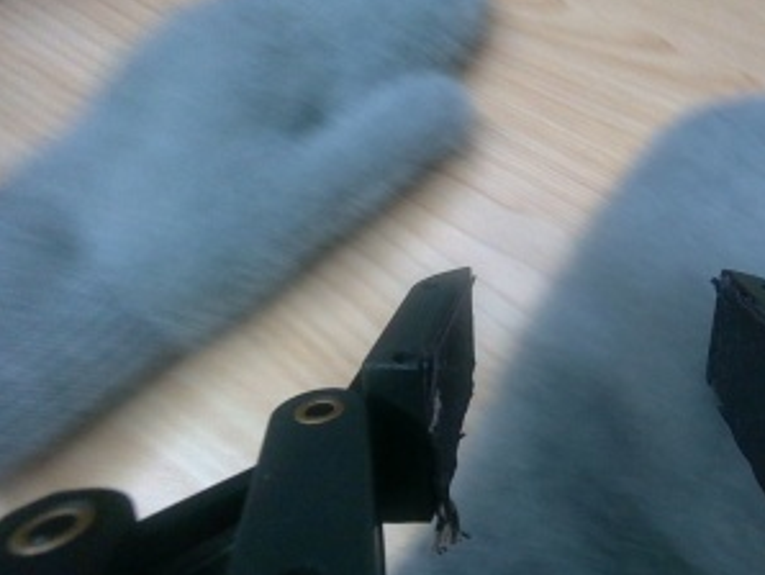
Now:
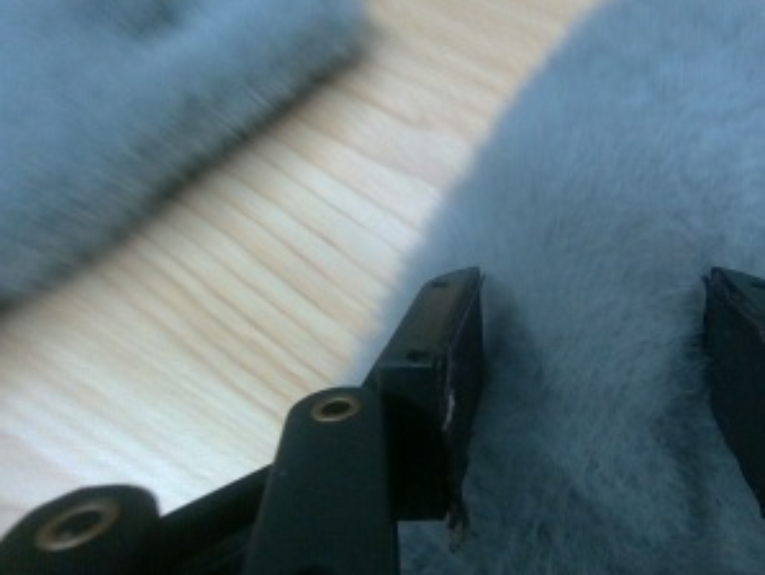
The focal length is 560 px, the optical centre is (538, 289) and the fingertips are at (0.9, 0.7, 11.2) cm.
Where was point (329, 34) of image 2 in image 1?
[446, 131]
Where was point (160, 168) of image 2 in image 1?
[307, 247]
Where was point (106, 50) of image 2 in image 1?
[270, 148]
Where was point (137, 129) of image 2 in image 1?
[290, 215]
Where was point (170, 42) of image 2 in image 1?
[319, 141]
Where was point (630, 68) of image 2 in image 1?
[708, 182]
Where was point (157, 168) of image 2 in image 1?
[306, 247]
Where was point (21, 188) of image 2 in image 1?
[206, 266]
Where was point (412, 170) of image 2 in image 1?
[513, 253]
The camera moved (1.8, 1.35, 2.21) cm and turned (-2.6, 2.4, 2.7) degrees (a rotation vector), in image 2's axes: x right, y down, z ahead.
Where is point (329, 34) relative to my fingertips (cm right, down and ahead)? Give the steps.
In image 1: (446, 131)
Lens distortion: small
With the camera's turn undone = (446, 131) rotated by (2.6, -2.4, -2.7) degrees = (412, 107)
Parallax in x = 412 - 329 = 83 px
Pixels from centre = 412 - 538 = -126 px
Depth = (focal length · move right - pixels from centre · move ahead) / parallax = (560 · 1.8 - (-126) · 2.21) / 83 = (1008 - (-278.46)) / 83 = 1286.46 / 83 = 15.5 cm
Right of the camera = (x - centre x) · depth / focal length = (329 - 538) · 15.5 / 560 = -5.8 cm
Down from the camera = (y - centre y) · depth / focal length = (34 - 289) · 15.5 / 560 = -7.1 cm
From the fingertips = (right, down, depth) - fingertips = (-5.8, -7.1, 15.5) - (0.9, 0.7, 11.2) = (-6.7, -7.8, 4.3) cm
Between the fingers? no
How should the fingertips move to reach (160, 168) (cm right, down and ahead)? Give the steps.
In image 1: (307, 247)
Lens distortion: small
With the camera's turn undone = (307, 247) rotated by (2.6, -2.4, -2.7) degrees = (276, 232)
Parallax in x = 276 - 160 = 116 px
Pixels from centre = 276 - 538 = -262 px
Depth = (focal length · move right - pixels from centre · move ahead) / parallax = (560 · 1.8 - (-262) · 2.21) / 116 = (1008 - (-579.02)) / 116 = 1587.02 / 116 = 13.7 cm
Right of the camera = (x - centre x) · depth / focal length = (160 - 538) · 13.7 / 560 = -9.2 cm
Down from the camera = (y - centre y) · depth / focal length = (168 - 289) · 13.7 / 560 = -3.0 cm
From the fingertips = (right, down, depth) - fingertips = (-9.2, -3.0, 13.7) - (0.9, 0.7, 11.2) = (-10.1, -3.7, 2.5) cm
Between the fingers? no
